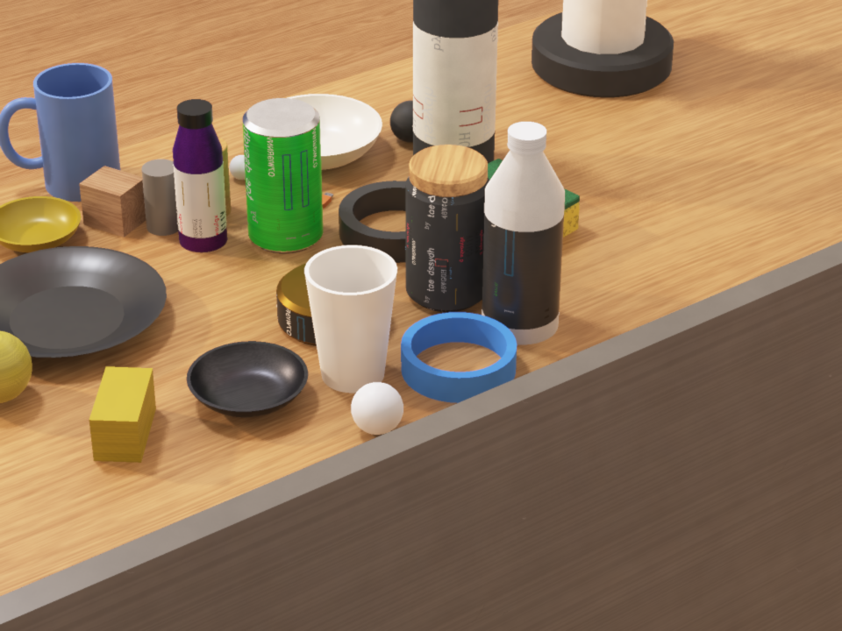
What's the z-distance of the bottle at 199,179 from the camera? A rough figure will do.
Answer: 1.7 meters
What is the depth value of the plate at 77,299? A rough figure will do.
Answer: 1.7 meters
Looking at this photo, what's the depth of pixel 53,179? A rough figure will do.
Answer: 1.8 meters
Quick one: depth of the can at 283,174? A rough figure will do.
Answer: 1.7 meters
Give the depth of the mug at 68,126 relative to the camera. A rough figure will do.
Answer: 1.8 meters
